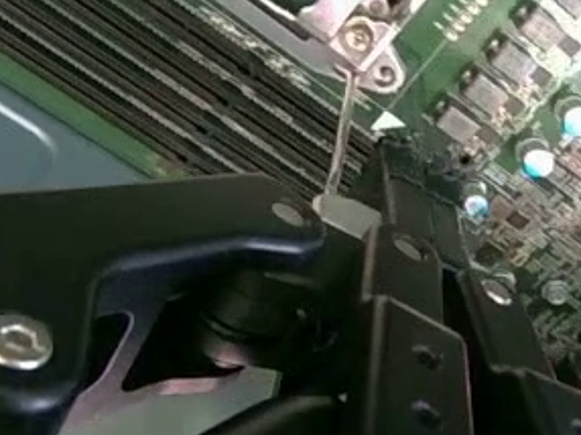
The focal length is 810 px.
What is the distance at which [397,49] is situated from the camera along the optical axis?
20.3 centimetres

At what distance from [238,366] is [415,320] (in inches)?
1.07

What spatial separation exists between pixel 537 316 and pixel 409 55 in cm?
9.1

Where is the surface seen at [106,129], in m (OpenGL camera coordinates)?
(-0.049, 0.023, -0.219)

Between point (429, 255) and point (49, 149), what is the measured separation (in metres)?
0.126

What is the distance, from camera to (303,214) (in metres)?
0.117

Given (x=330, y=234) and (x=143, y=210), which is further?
(x=330, y=234)

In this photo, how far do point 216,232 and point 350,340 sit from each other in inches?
0.85

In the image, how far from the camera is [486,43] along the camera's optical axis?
19.9cm

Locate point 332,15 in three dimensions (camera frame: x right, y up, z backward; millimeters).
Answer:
(10, 48, -193)

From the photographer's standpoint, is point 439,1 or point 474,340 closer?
point 474,340

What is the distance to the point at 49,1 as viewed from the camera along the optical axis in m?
0.204

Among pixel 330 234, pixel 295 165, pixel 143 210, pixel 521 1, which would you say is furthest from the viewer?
pixel 295 165

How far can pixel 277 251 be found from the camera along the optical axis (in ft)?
0.352

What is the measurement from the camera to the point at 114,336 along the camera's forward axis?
0.317 feet

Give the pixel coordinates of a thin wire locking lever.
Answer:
(344,118)

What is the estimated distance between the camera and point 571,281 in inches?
9.14

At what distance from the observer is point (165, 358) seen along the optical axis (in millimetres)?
107
